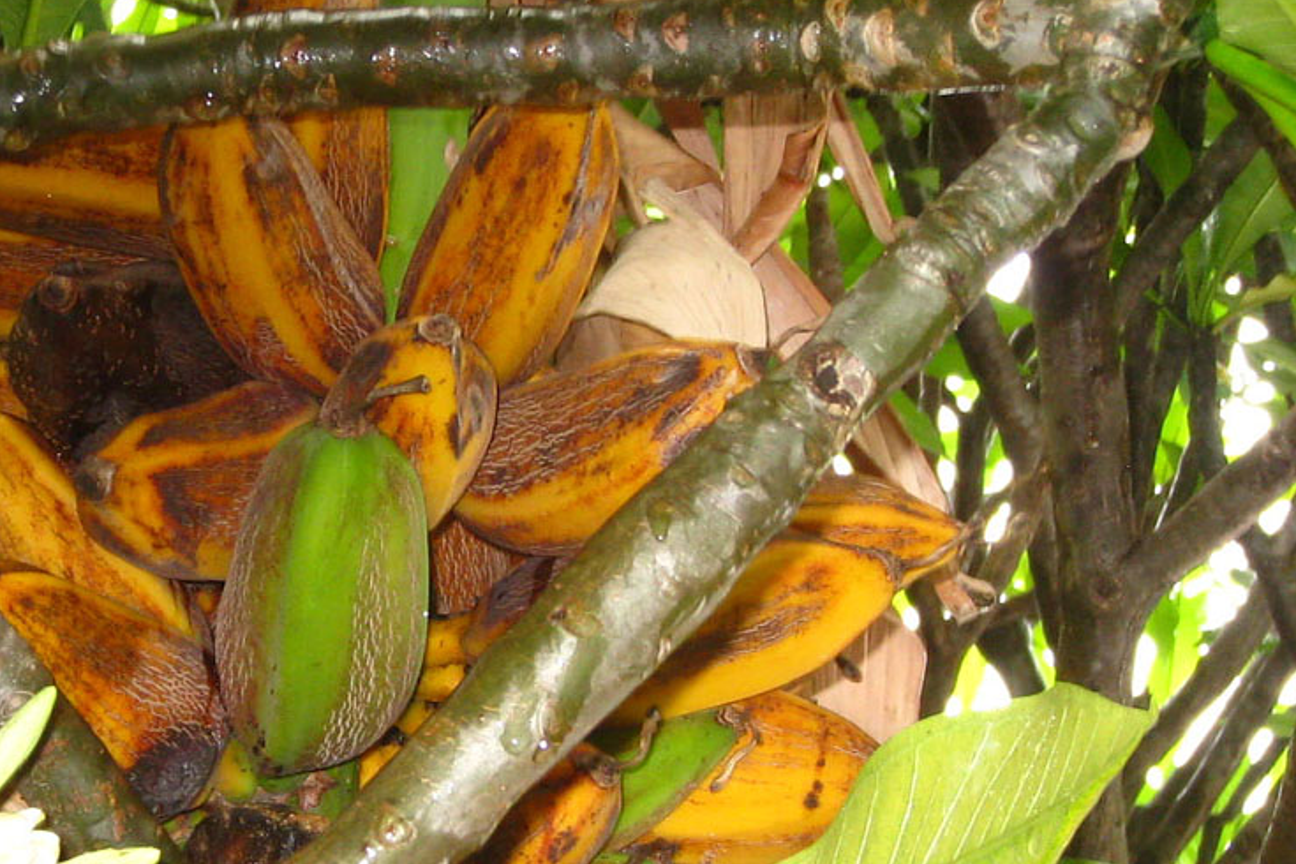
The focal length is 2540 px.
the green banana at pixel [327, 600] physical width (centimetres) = 6.8
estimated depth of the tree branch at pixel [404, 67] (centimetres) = 88.6
